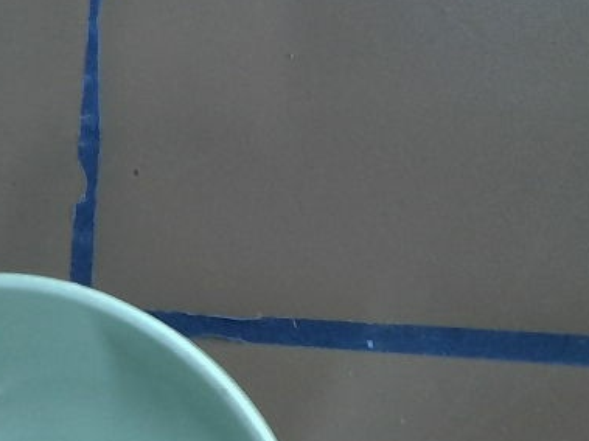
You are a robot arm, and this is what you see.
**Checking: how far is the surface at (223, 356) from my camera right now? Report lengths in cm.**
Around 26.4 centimeters.

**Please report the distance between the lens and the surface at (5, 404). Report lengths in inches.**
Roughly 7.3 inches from the viewpoint.

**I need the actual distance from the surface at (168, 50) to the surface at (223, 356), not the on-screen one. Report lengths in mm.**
Looks like 120 millimeters.

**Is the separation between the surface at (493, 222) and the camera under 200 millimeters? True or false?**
False.

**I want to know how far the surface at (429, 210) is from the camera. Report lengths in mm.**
Its depth is about 252 millimeters.

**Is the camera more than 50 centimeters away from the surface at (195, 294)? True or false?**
False.

